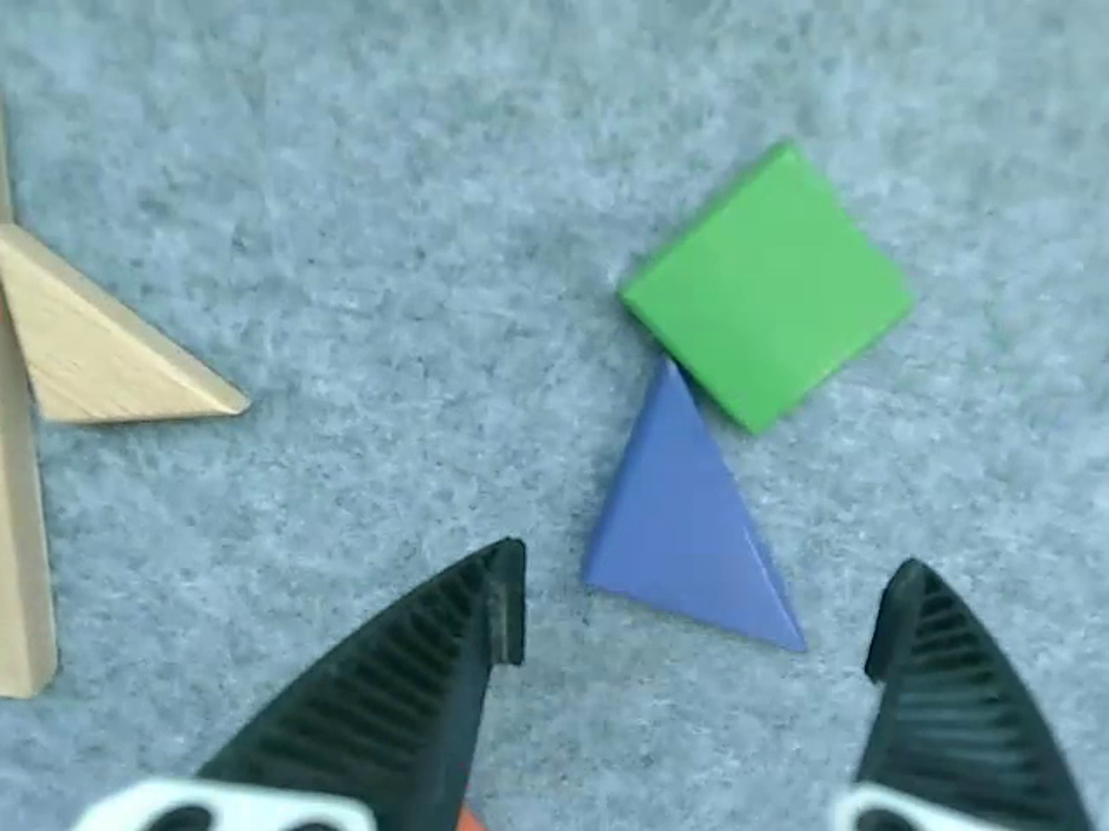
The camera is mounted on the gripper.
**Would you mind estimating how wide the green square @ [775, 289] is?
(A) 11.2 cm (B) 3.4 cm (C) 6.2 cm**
B

